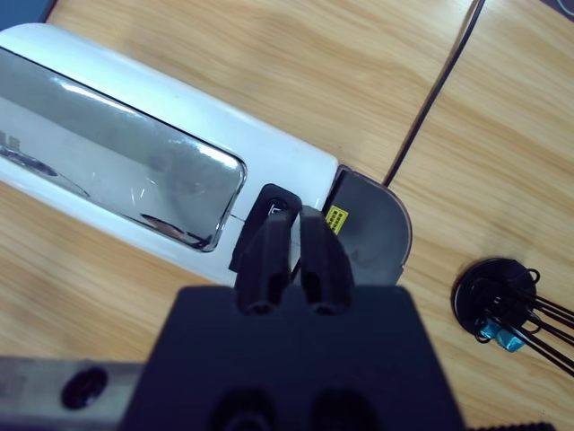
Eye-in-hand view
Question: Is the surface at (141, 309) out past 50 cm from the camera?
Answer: nope

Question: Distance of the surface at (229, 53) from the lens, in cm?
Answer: About 32.2 cm from the camera.

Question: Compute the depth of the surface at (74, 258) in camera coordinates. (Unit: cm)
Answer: 36.0 cm from the camera.

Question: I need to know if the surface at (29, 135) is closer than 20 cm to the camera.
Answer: yep

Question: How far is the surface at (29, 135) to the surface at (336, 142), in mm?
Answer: Around 283 mm, point to point.

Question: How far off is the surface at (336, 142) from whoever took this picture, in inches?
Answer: The depth is 13.1 in.

